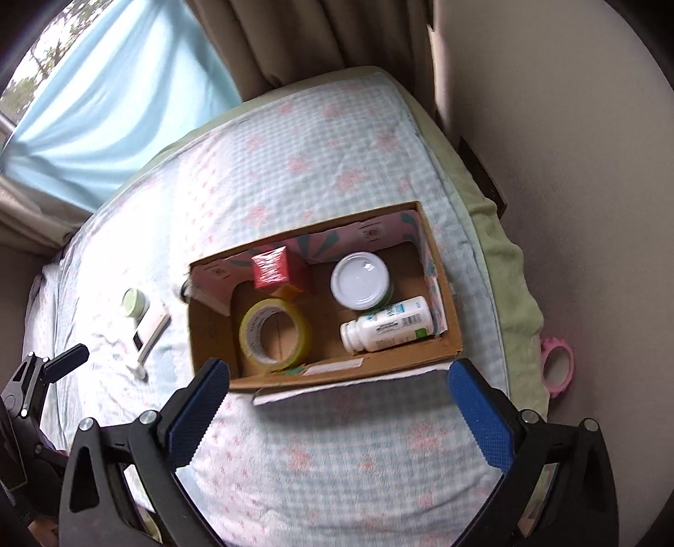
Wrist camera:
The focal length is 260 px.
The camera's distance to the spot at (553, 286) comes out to fifteen inches.
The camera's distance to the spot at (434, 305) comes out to twelve inches.
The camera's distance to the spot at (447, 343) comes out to ten inches.
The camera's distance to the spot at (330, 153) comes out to seventeen inches.
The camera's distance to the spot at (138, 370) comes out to sixteen inches.
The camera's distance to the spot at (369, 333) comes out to twelve inches.
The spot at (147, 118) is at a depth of twenty-four inches.
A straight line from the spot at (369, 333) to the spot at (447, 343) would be four inches long.
